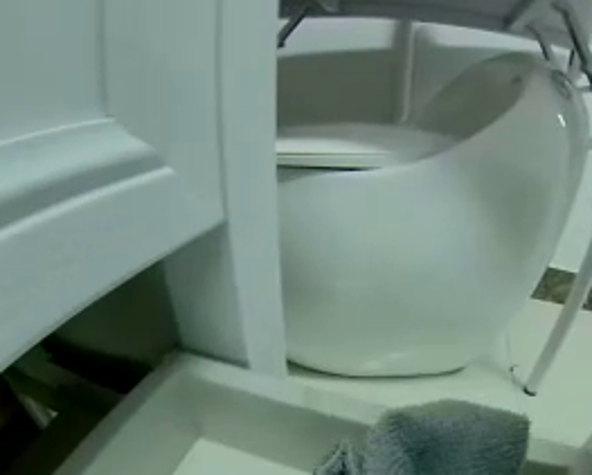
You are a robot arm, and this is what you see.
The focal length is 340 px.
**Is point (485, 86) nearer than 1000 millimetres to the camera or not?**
Yes

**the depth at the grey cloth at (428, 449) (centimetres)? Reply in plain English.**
The range from the camera to the grey cloth at (428, 449) is 9.8 centimetres.

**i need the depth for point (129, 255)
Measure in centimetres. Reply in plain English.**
Relative to the camera, point (129, 255) sits at a depth of 11.1 centimetres.

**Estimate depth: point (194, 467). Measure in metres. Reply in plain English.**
Along the camera's viewing axis, point (194, 467) is 0.172 metres out.

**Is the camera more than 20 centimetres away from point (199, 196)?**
No

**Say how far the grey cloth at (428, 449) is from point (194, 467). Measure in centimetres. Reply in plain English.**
distance from the grey cloth at (428, 449) to point (194, 467) is roughly 14.7 centimetres

